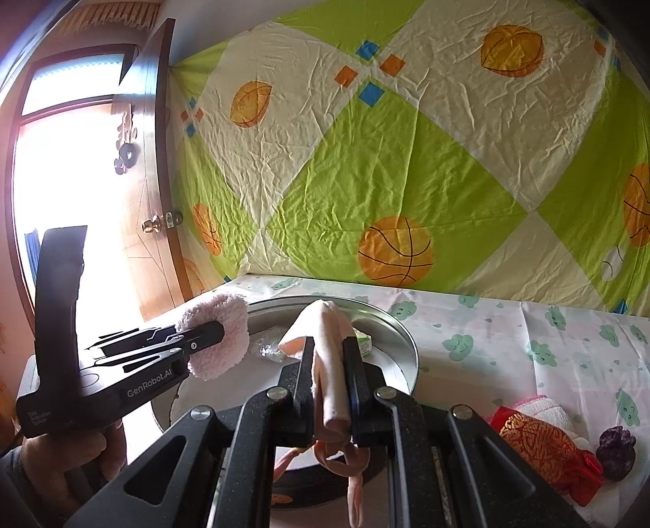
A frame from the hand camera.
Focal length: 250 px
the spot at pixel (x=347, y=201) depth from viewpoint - 442 millimeters
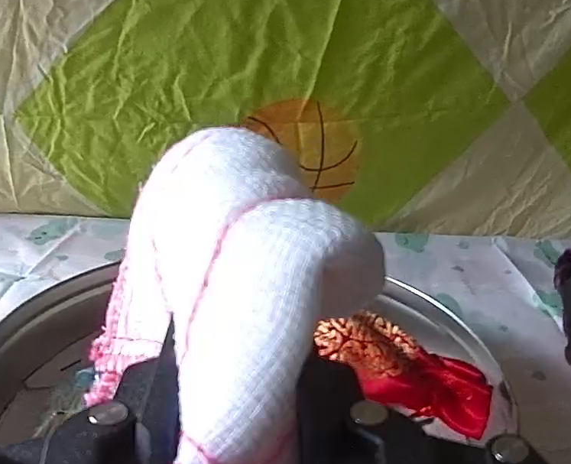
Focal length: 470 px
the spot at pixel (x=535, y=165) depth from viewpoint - 504 millimeters
